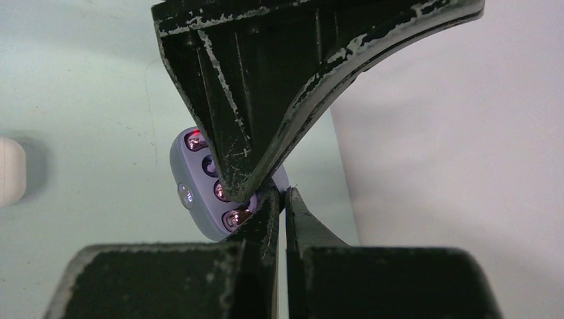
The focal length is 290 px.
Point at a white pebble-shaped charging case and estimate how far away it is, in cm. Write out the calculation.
Location: (12, 153)
Edge pixels: (13, 140), (13, 204)
Size in pixels = 204 - 140 = 64 px
Actual size ~ 6.0 cm
Depth = focal length * actual size / size in pixels = 290 * 6.0 / 64 = 27.2 cm
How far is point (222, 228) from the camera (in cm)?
14.0
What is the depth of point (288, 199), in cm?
12.3
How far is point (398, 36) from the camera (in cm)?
7.4
